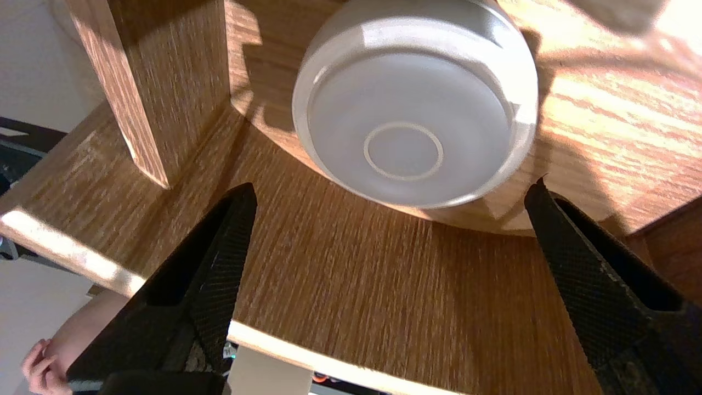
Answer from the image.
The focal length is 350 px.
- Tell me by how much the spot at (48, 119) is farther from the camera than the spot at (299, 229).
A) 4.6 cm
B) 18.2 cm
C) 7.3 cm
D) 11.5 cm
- C
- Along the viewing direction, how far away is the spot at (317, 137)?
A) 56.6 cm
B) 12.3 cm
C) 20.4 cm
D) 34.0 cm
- B
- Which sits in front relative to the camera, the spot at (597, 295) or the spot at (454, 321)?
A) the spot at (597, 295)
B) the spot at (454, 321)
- A
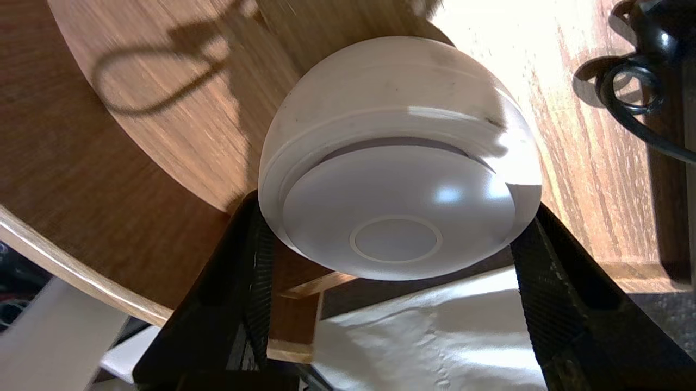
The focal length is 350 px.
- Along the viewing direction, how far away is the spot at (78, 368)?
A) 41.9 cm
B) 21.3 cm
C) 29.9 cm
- B
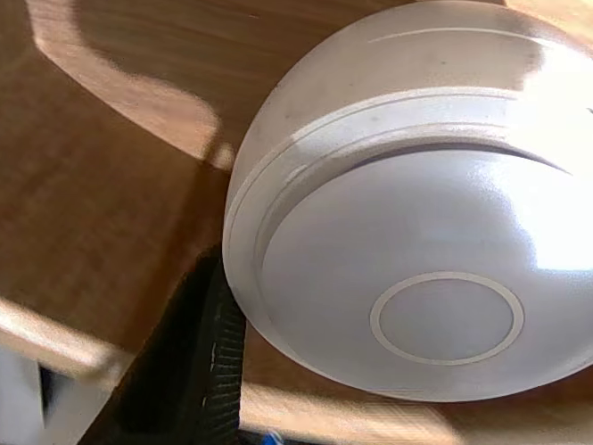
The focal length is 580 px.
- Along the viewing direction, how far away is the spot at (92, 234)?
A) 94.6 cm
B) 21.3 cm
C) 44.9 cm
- B
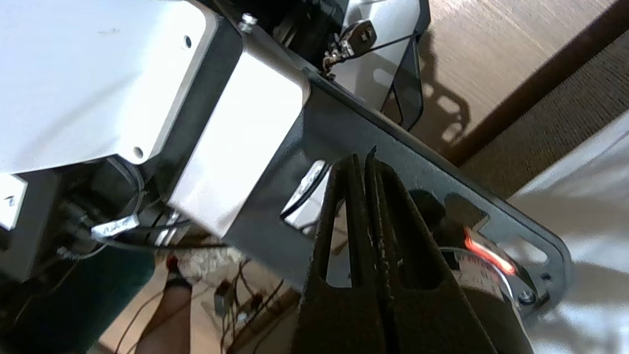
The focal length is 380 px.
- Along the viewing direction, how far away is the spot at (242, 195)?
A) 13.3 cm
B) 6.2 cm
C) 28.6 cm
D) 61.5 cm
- C
